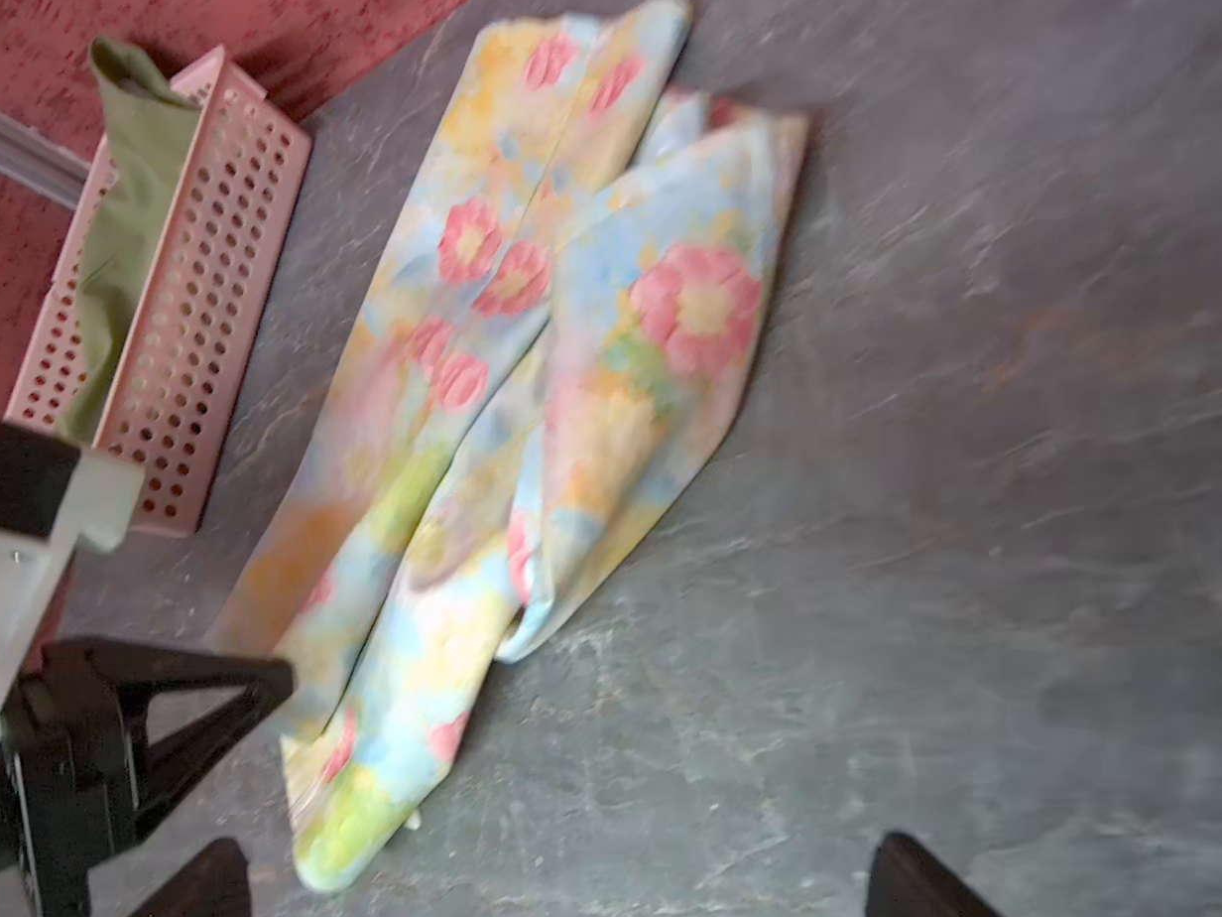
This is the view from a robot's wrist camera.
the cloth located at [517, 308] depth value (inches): 12.4
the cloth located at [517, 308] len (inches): 14.6
